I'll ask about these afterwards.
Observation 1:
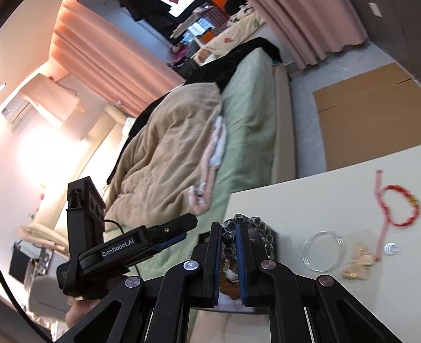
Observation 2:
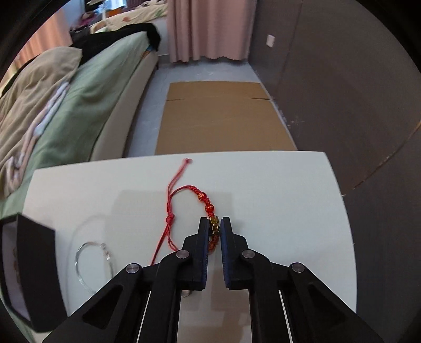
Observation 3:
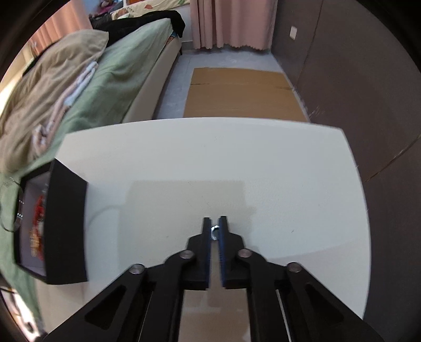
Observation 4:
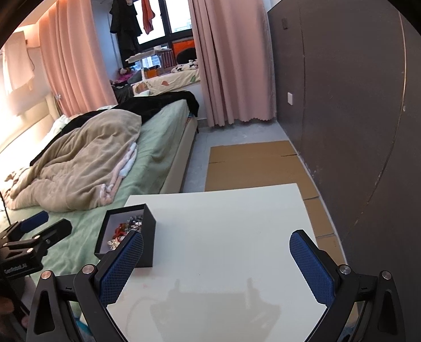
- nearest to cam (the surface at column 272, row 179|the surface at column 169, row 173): surface at column 169, row 173
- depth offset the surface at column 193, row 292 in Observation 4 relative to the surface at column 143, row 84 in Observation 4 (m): -1.374
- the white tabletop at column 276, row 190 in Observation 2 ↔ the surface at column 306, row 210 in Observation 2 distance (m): 0.035
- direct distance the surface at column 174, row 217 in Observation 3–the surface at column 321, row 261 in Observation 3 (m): 0.140
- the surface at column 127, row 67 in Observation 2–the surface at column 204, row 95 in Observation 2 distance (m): 0.516
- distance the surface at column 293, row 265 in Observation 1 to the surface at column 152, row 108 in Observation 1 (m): 0.839
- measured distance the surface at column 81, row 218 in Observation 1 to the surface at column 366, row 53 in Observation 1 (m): 1.692
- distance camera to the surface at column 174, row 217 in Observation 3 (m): 0.134
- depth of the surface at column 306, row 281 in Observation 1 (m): 0.063
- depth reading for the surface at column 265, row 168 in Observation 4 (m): 1.143
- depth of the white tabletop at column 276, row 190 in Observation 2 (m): 0.141
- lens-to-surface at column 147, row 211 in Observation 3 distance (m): 0.137
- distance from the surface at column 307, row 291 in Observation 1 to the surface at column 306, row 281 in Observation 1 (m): 0.006
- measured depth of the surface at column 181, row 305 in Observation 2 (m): 0.096
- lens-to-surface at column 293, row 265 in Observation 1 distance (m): 0.199
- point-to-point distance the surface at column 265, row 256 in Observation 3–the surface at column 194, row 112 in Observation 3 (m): 0.793
